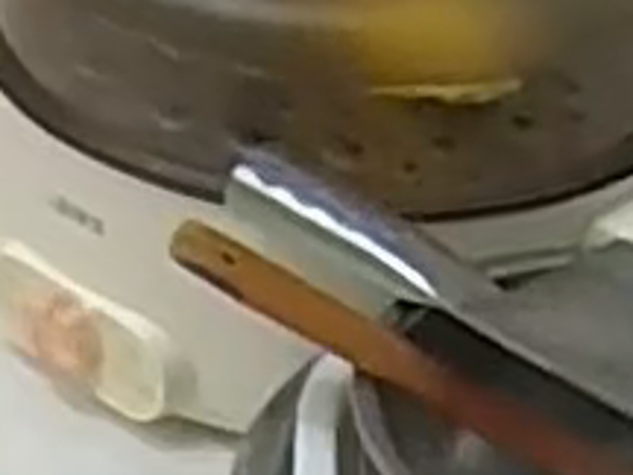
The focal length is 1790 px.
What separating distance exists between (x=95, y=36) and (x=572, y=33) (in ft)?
0.66

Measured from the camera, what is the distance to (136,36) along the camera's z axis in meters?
0.77

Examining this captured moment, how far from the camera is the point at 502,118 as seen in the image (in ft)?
2.56

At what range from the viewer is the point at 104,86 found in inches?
31.99

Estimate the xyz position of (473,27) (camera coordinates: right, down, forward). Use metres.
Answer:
(0.062, -0.084, 0.752)

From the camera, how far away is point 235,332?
2.532 feet

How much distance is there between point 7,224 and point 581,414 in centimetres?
29.1

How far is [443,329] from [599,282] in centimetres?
8.5

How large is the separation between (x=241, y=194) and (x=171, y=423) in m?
0.15

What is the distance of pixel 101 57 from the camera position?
80.1cm

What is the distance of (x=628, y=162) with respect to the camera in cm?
78.8

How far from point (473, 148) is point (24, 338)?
0.23 m

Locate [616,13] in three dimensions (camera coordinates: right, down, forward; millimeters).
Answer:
(120, -91, 768)

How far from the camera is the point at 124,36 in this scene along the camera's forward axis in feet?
2.54

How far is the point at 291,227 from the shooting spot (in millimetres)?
707

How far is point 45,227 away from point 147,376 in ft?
0.27

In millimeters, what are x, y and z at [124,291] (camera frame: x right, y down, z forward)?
(-83, 23, 784)

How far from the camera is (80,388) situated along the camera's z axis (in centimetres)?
83.3
